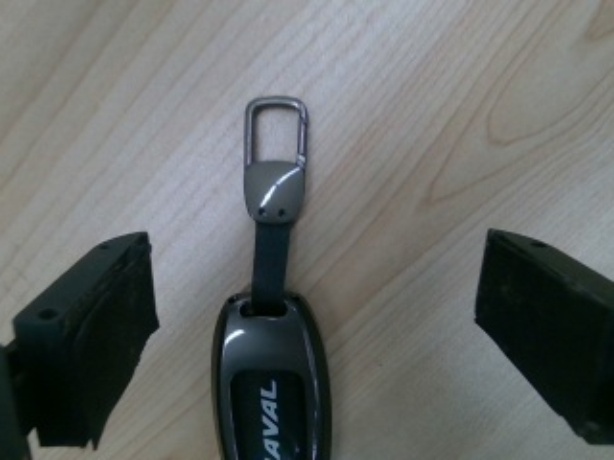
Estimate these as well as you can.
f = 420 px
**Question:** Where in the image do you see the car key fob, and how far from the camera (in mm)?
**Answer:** x=273, y=382, 138 mm

